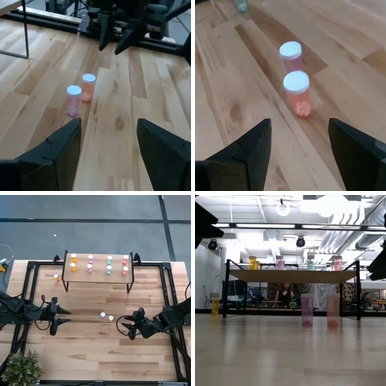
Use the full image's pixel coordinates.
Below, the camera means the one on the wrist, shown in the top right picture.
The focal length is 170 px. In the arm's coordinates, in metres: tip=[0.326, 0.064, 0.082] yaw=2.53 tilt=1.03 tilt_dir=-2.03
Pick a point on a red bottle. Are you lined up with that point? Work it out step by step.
Red bottle: pixel (297, 93)
Spot straight below the gripper: (318, 165)
Error right in the image ≈ -0.009 m
Error up in the image ≈ 0.055 m
Image right, in the arm's axes = (cos(yaw), sin(yaw)) = (cos(2.53), sin(2.53)) = (-0.819, 0.574)
Image up, in the arm's axes = (-sin(yaw), cos(yaw)) = (-0.574, -0.819)
Move = error right * image right + error up * image up = -0.009 * (-0.819, 0.574) + 0.055 * (-0.574, -0.819) = (-0.024, -0.050) m
Goal = tip + move = (0.326, 0.064) + (-0.024, -0.050) = (0.302, 0.014) m
Distance to move = sqrt((-0.024)^2 + (-0.050)^2) = 0.055 m
Lined up (within 0.02 m)? 0.055 >= 0.02, so no
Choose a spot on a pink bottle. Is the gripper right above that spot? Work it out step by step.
Pink bottle: pixel (291, 57)
Spot straight below the gripper: (318, 165)
Error right in the image ≈ -0.014 m
Error up in the image ≈ 0.106 m
Image right, in the arm's axes = (cos(yaw), sin(yaw)) = (cos(2.53), sin(2.53)) = (-0.819, 0.574)
Image up, in the arm's axes = (-sin(yaw), cos(yaw)) = (-0.574, -0.819)
Move = error right * image right + error up * image up = -0.014 * (-0.819, 0.574) + 0.106 * (-0.574, -0.819) = (-0.049, -0.095) m
Goal = tip + move = (0.326, 0.064) + (-0.049, -0.095) = (0.277, -0.031) m
Distance to move = sqrt((-0.049)^2 + (-0.095)^2) = 0.107 m
Lined up (within 0.02 m)? 0.107 >= 0.02, so no
